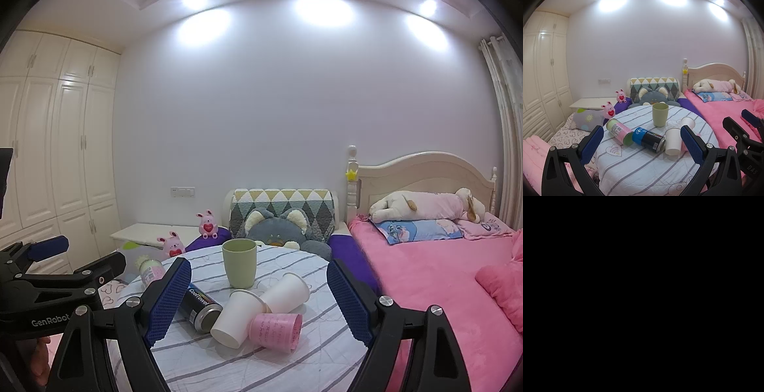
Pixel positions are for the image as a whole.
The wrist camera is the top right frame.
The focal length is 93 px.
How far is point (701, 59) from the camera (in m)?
1.148
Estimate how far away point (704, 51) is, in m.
1.087
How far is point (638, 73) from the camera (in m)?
1.351
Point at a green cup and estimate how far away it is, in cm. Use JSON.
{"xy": [660, 116], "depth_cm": 40.4}
